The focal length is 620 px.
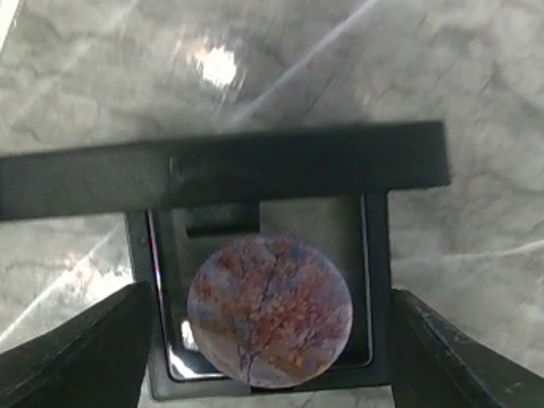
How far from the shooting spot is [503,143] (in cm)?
16.9

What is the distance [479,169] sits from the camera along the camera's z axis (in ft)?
0.558

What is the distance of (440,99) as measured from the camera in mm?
167

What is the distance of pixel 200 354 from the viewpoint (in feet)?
0.568

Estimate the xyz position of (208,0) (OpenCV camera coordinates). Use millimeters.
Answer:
(-16, -53, 164)

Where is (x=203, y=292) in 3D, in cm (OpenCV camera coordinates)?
(-1.7, 2.2, 15.4)

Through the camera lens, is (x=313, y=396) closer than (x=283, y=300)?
No

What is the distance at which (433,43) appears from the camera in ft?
0.539

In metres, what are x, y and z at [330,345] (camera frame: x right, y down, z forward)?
(0.015, 0.036, 0.156)

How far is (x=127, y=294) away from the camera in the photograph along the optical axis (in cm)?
13.3

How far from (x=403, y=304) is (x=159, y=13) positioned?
9.7 centimetres

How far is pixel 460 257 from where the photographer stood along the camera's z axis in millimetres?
175

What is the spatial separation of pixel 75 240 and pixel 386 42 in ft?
0.333

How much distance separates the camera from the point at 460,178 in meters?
0.171

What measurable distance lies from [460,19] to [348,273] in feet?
0.244

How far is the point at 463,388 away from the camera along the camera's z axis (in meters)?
0.084

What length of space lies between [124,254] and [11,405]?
100 mm

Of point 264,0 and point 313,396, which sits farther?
point 313,396

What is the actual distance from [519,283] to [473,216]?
0.025 meters

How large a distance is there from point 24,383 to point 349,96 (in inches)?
4.41
